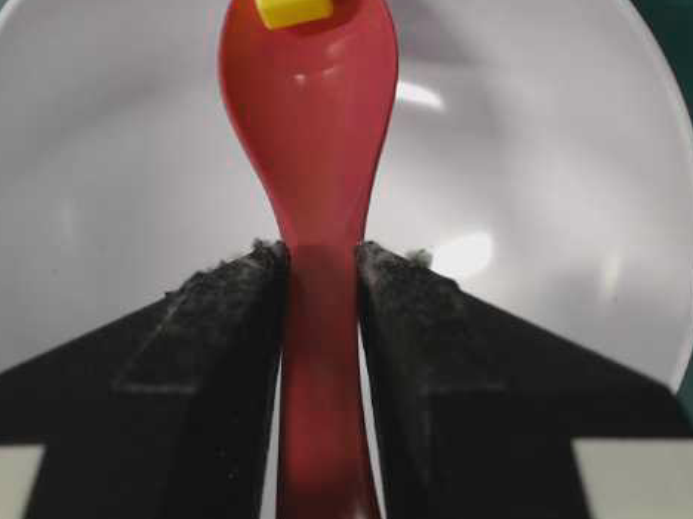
What's the camera's distance to the bowl at <65, 207>?
Options: 1268 mm | 709 mm | 396 mm | 222 mm
222 mm

Calculate the distance from the spot at pixel <625, 312> to the bowl at <65, 207>.
Options: 127 mm | 388 mm | 73 mm | 222 mm
127 mm

Quick one: the spot at pixel <625, 312> nearer the lens than the spot at pixel <397, 194>?
Options: No | Yes
Yes

does the spot at pixel <542, 82> sit closer to the lens than the spot at pixel <686, 191> does
Options: No | Yes
No

Work out how far the spot at pixel <68, 213> is from the camera's viewpoint.
Options: 223 mm | 1355 mm | 742 mm | 406 mm
223 mm

In the actual world, the spot at pixel <68, 213> is how far from the spot at pixel <182, 232>?
Options: 42 mm | 29 mm | 60 mm
29 mm

